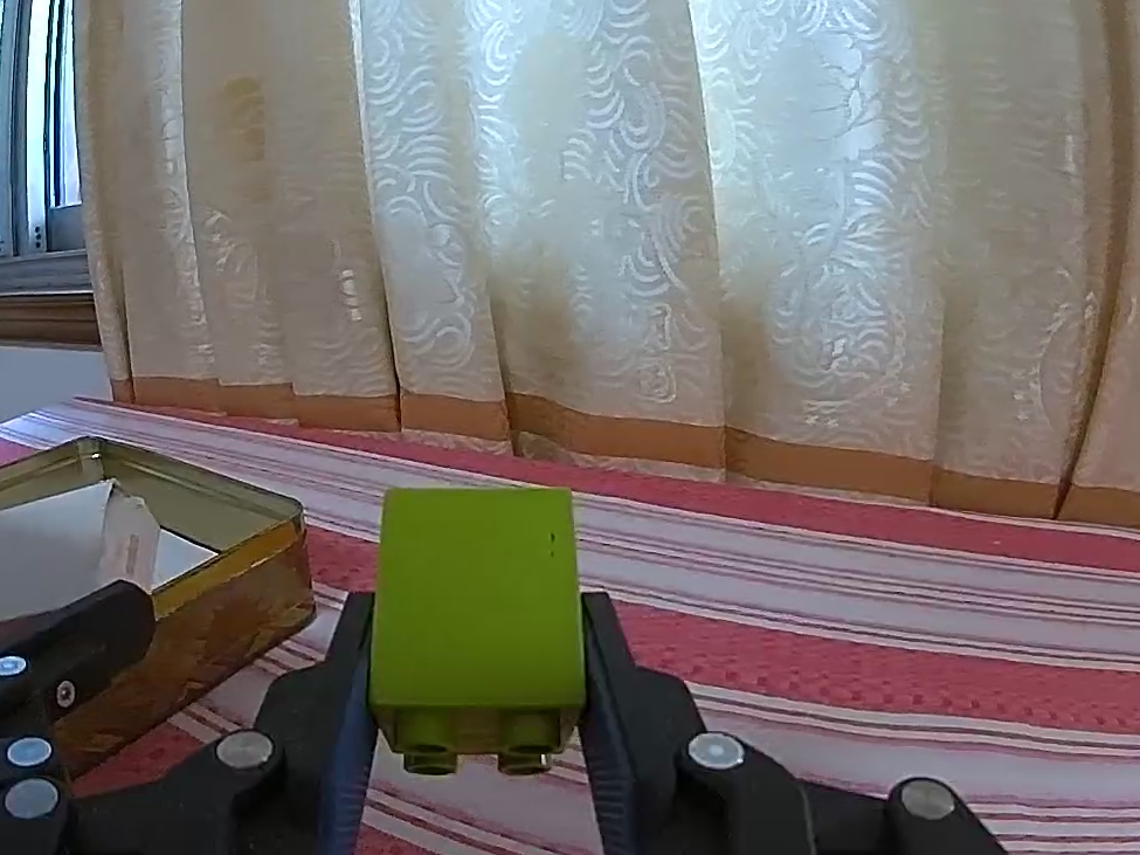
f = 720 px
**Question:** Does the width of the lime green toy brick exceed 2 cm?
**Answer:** yep

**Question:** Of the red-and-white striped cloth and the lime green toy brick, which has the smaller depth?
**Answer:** the lime green toy brick

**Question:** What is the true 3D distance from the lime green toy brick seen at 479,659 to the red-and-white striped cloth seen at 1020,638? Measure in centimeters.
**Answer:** roughly 32.9 cm

